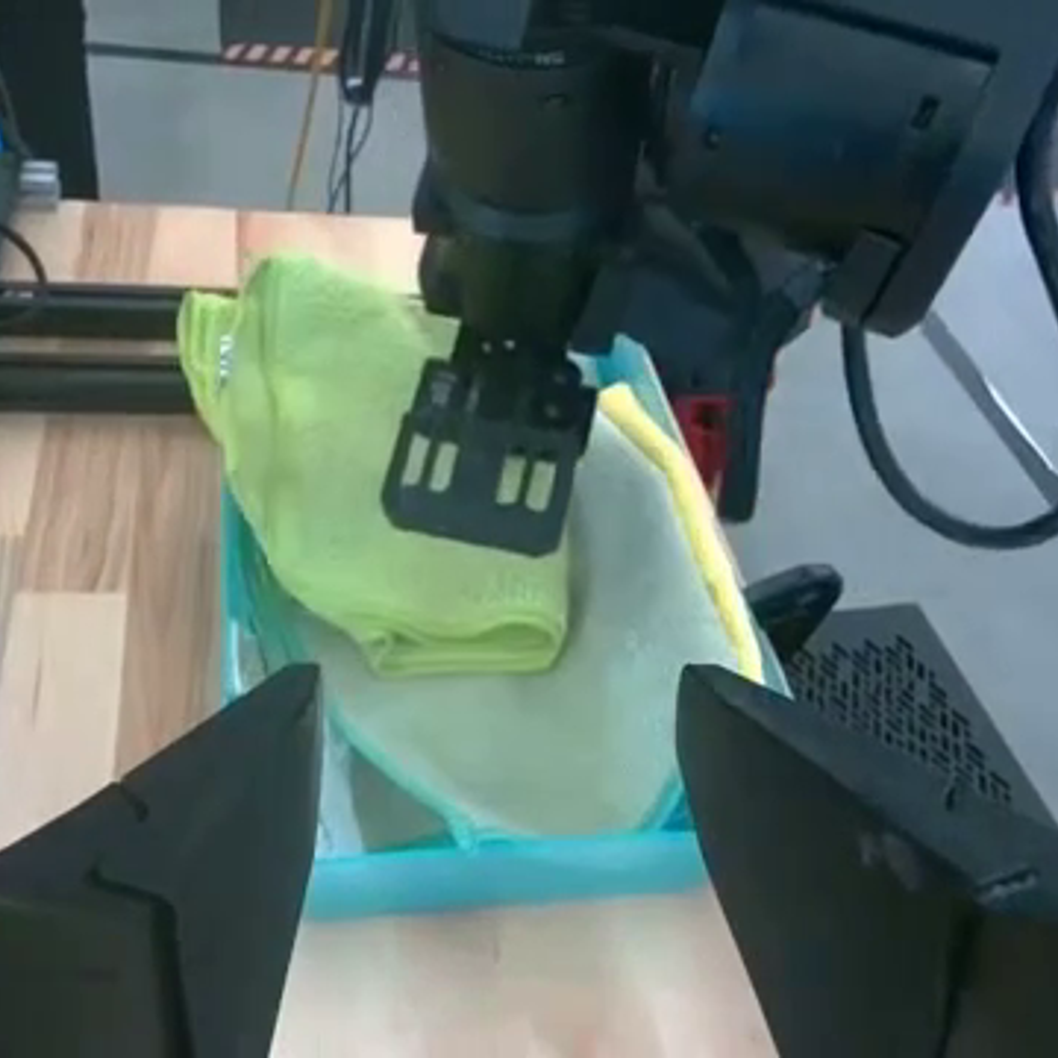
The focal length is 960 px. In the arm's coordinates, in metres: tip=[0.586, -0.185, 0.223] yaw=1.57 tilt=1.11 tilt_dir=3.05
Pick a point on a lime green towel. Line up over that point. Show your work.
Lime green towel: at (307, 351)
Where the gripper would land: below the image
Error right in the image: about -0.028 m
Error up in the image: about 0.238 m
Image right, in the arm's axes = (cos(yaw), sin(yaw)) = (cos(1.57), sin(1.57)) = (0.001, 1.000)
Image up, in the arm's axes = (-sin(yaw), cos(yaw)) = (-1.000, 0.001)
Move = error right * image right + error up * image up = -0.028 * (0.001, 1.000) + 0.238 * (-1.000, 0.001) = (-0.238, -0.028) m
Goal = tip + move = (0.586, -0.185) + (-0.238, -0.028) = (0.348, -0.213) m
Length of the move = sqrt((-0.238)^2 + (-0.028)^2) = 0.240 m
Lined up already (within 0.02 m)? 0.240 >= 0.02, so no
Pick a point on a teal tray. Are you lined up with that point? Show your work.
Teal tray: at (627, 865)
Where the gripper would land: below the image
Error right in the image: about 0.092 m
Error up in the image: about 0.069 m
Image right, in the arm's axes = (cos(yaw), sin(yaw)) = (cos(1.57), sin(1.57)) = (0.001, 1.000)
Image up, in the arm's axes = (-sin(yaw), cos(yaw)) = (-1.000, 0.001)
Move = error right * image right + error up * image up = 0.092 * (0.001, 1.000) + 0.069 * (-1.000, 0.001) = (-0.069, 0.092) m
Goal = tip + move = (0.586, -0.185) + (-0.069, 0.092) = (0.517, -0.093) m
Length of the move = sqrt((-0.069)^2 + 0.092^2) = 0.115 m
Lined up (within 0.02 m)? 0.115 >= 0.02, so no
